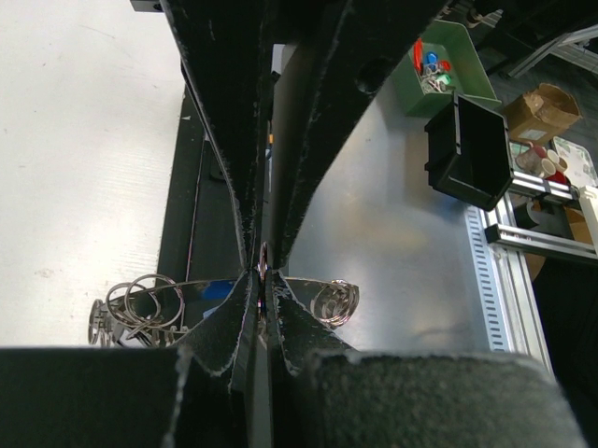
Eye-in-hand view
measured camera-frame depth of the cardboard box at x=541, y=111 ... 2.4 metres
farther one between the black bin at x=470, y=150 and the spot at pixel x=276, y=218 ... the black bin at x=470, y=150
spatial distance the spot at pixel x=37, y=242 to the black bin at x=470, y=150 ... 0.7 metres
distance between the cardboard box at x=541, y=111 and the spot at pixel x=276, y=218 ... 2.8 metres
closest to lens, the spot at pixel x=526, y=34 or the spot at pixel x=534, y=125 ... the spot at pixel x=526, y=34
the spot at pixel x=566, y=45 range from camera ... 2.9 metres
